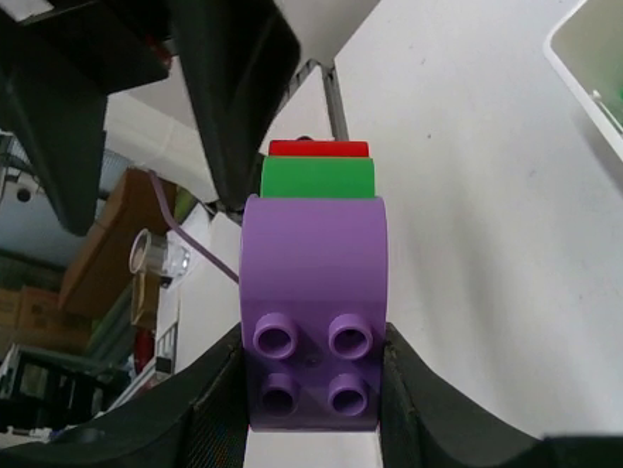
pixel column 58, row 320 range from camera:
4650 millimetres
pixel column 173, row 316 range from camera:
1087 millimetres
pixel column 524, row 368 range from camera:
405 millimetres
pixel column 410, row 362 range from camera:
111 millimetres
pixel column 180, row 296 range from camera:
1100 millimetres
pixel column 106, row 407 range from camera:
2286 millimetres
